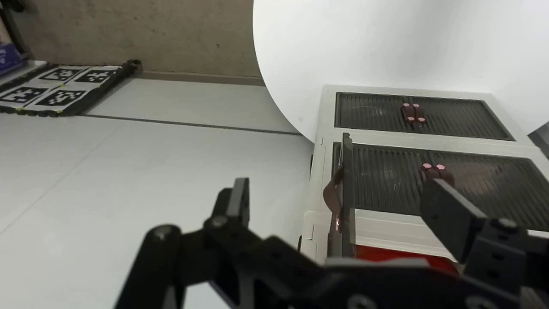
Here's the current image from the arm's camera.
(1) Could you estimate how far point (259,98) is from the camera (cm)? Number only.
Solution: 149.4
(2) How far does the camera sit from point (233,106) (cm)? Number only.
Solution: 145.3
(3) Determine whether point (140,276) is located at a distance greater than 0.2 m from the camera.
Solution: no
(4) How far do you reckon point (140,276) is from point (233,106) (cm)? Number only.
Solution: 139.8
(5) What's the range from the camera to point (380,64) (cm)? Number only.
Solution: 89.9
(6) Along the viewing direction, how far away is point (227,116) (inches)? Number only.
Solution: 54.4
